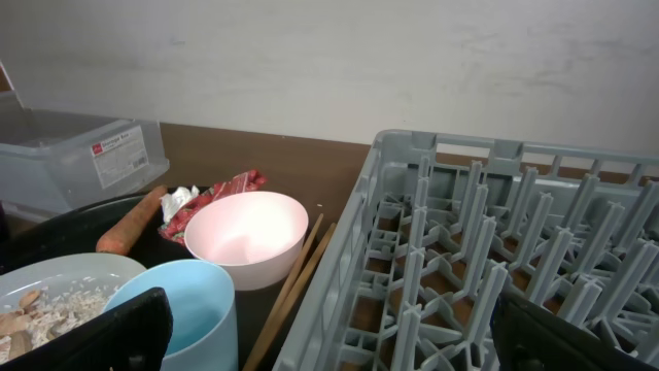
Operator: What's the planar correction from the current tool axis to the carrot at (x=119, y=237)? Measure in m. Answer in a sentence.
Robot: The alignment correction needed for the carrot at (x=119, y=237) in the gripper's own frame is 0.219 m left and 0.125 m down.
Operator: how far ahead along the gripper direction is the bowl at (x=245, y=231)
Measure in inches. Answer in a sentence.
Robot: Depth-wise, along the approach, the bowl at (x=245, y=231) lies in front of the fingers by 10.0 in.
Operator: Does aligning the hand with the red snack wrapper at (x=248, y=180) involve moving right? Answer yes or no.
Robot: no
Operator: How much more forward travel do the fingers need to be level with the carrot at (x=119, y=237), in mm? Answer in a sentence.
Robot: Only counting the approach direction, the carrot at (x=119, y=237) is forward of the fingertip plane by 221 mm.
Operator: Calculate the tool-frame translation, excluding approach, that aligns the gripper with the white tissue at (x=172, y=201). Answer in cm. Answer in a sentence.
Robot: The in-plane displacement from the gripper axis to the white tissue at (x=172, y=201) amounts to 19.5 cm left and 12.1 cm down.
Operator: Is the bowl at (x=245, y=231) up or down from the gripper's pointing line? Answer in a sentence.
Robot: For pointing at the bowl at (x=245, y=231), the required vertical shift in the gripper frame is down.
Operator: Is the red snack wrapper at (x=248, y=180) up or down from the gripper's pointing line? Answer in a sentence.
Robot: For pointing at the red snack wrapper at (x=248, y=180), the required vertical shift in gripper coordinates is down.
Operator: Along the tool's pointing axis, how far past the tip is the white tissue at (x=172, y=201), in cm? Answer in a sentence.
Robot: In the pointing direction, the distance still to close between the jaws and the white tissue at (x=172, y=201) is 29.6 cm.
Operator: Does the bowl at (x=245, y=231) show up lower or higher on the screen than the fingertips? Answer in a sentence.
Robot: The bowl at (x=245, y=231) is higher in the picture.
